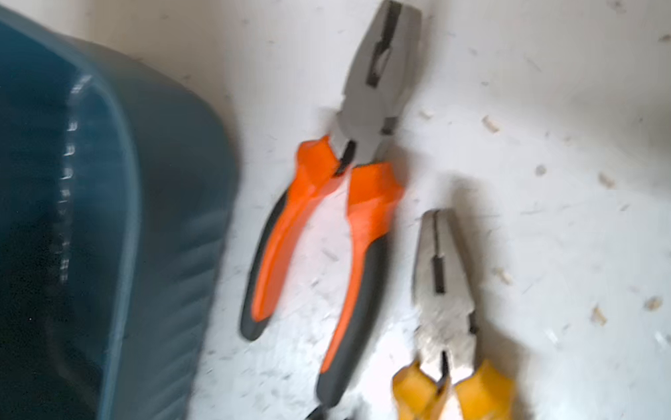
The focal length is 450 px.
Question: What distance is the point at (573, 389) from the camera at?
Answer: 159 millimeters.

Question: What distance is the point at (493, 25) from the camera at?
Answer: 160 millimeters.

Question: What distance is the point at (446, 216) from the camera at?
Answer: 161 millimeters.

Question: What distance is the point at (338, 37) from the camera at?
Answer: 191 millimeters.

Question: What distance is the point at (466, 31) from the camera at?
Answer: 164 millimeters.

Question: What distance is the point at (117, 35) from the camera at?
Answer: 260 millimeters.

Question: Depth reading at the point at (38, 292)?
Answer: 330 millimeters.

